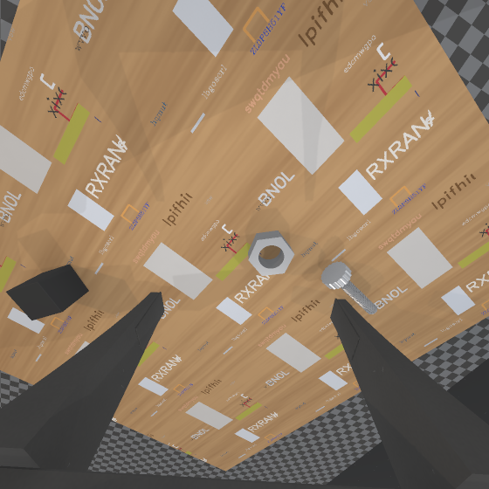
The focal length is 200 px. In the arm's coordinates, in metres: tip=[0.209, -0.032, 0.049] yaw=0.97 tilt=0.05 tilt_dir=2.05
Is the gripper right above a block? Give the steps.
Block: pixel (49, 292)
Going straight down, the gripper lands at: (246, 264)
Gap right in the picture ≈ -0.158 m
Gap up in the picture ≈ -0.016 m
Picture right, in the arm's axes = (cos(yaw), sin(yaw)) = (cos(0.97), sin(0.97)) = (0.565, 0.825)
Picture up, in the arm's axes = (-sin(yaw), cos(yaw)) = (-0.825, 0.565)
Move = gap right × picture right + gap up × picture up = -0.158 × (0.565, 0.825) + (-0.016) × (-0.825, 0.565) = (-0.076, -0.139) m
Goal = tip + move = (0.209, -0.032) + (-0.076, -0.139) = (0.133, -0.171) m
Length of the move = √((-0.076)² + (-0.139)²) = 0.158 m
Lined up (within 0.02 m)? 0.158 ≥ 0.02, so no
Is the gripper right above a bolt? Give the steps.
Bolt: pixel (340, 277)
Going straight down, the gripper lands at: (246, 264)
Gap right in the picture ≈ 0.075 m
Gap up in the picture ≈ 0.002 m
Picture right, in the arm's axes = (cos(yaw), sin(yaw)) = (cos(0.97), sin(0.97)) = (0.565, 0.825)
Picture up, in the arm's axes = (-sin(yaw), cos(yaw)) = (-0.825, 0.565)
Move = gap right × picture right + gap up × picture up = 0.075 × (0.565, 0.825) + 0.002 × (-0.825, 0.565) = (0.041, 0.063) m
Goal = tip + move = (0.209, -0.032) + (0.041, 0.063) = (0.250, 0.031) m
Length of the move = √(0.041² + 0.063²) = 0.075 m
Lined up (within 0.02 m)? 0.075 ≥ 0.02, so no
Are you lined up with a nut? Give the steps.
Nut: pixel (274, 263)
Going straight down, the gripper lands at: (246, 264)
Gap right in the picture ≈ 0.024 m
Gap up in the picture ≈ 0.006 m
Picture right, in the arm's axes = (cos(yaw), sin(yaw)) = (cos(0.97), sin(0.97)) = (0.565, 0.825)
Picture up, in the arm's axes = (-sin(yaw), cos(yaw)) = (-0.825, 0.565)
Move = gap right × picture right + gap up × picture up = 0.024 × (0.565, 0.825) + 0.006 × (-0.825, 0.565) = (0.009, 0.023) m
Goal = tip + move = (0.209, -0.032) + (0.009, 0.023) = (0.218, -0.009) m
Length of the move = √(0.009² + 0.023²) = 0.025 m
Lined up (within 0.02 m)? 0.025 ≥ 0.02, so no
